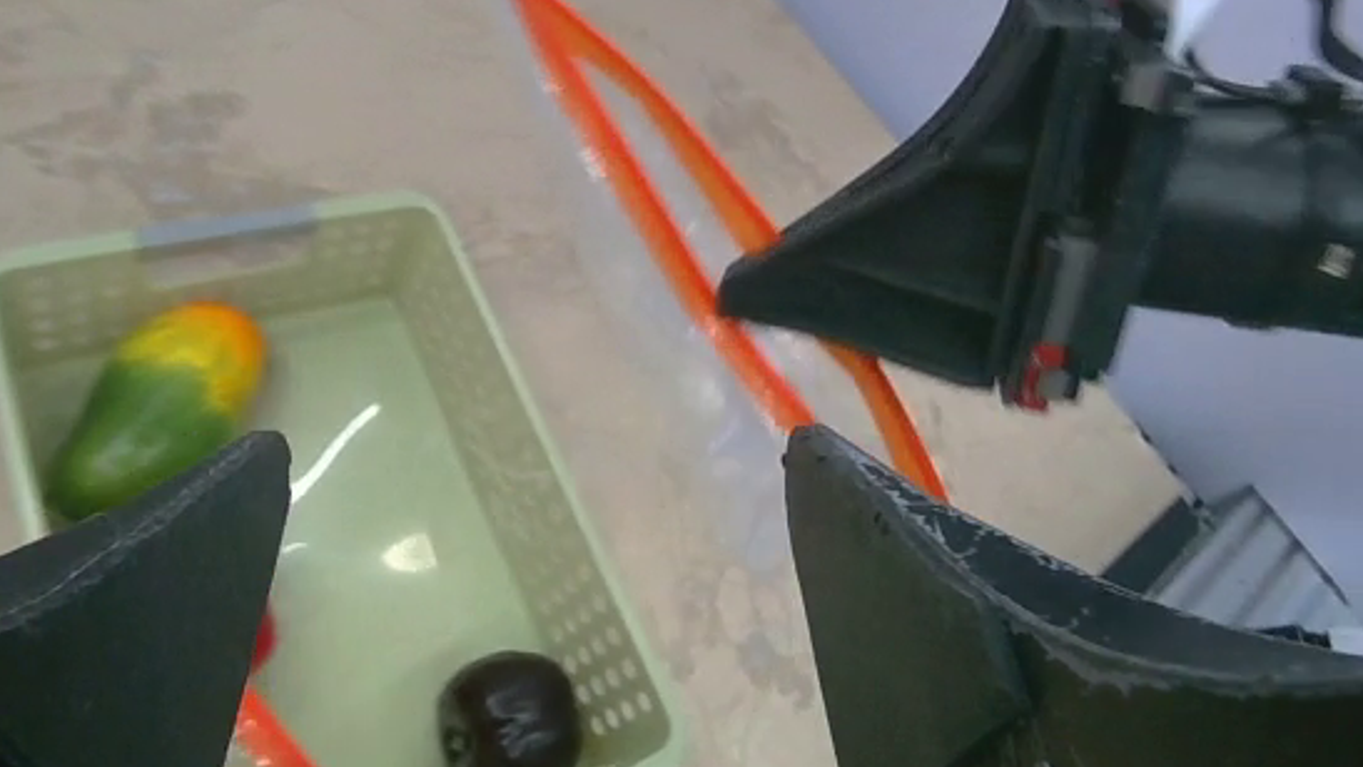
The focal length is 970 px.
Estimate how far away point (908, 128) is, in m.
0.860
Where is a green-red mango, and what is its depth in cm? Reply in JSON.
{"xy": [155, 402], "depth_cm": 41.0}
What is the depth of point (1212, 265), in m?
0.227
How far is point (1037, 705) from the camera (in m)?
0.069
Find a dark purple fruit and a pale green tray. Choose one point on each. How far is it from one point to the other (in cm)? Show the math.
Dark purple fruit: at (507, 728), depth ≈ 39.4 cm
Pale green tray: at (519, 404), depth ≈ 45.4 cm
Offset across the image ≈ 12.5 cm
Depth offset = 45.4 − 39.4 = 6.0 cm
Straight-line distance = √(offset across the image² + depth offset²) = √(12.5² + 6.0²) = 13.9 cm
